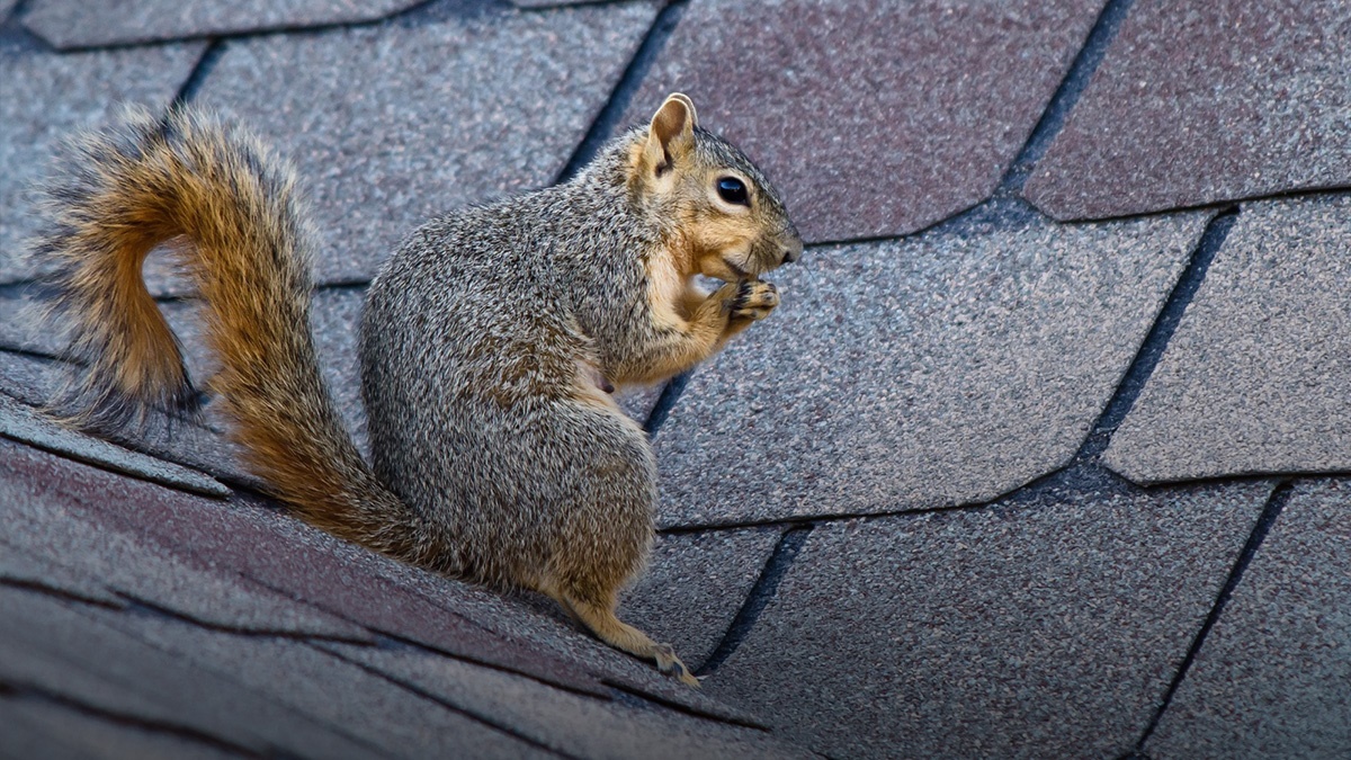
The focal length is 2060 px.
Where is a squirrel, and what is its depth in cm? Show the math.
Position in the image: (428, 342)
Endpoints: (34, 250), (704, 358)
Size in pixels = √((704 - 34)² + (358 - 250)²) = 679 px
Actual size ≈ 24.3 cm
Distance from the camera = focal length × actual size / size in pixels = 2060 × 24.3 / 679 = 73.7 cm
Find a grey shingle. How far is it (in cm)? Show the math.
Position in the image: (992, 626)
Endpoints: (708, 687), (1235, 557)
Size in pixels = √((1235 - 708)² + (687 - 557)²) = 543 px
Actual size ≈ 19.6 cm
Distance from the camera = focal length × actual size / size in pixels = 2060 × 19.6 / 543 = 74.4 cm
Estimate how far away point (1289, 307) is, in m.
0.79
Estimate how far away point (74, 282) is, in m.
0.72
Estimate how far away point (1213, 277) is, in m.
0.80
